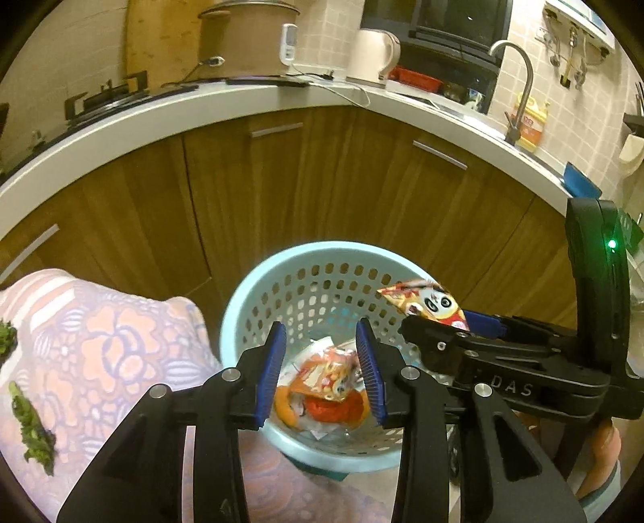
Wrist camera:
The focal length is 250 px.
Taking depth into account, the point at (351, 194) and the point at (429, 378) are 0.704 m apart.
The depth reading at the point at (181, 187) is 0.347 m.
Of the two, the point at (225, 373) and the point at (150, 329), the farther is the point at (150, 329).
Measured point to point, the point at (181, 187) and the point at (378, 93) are 0.487 m apart.
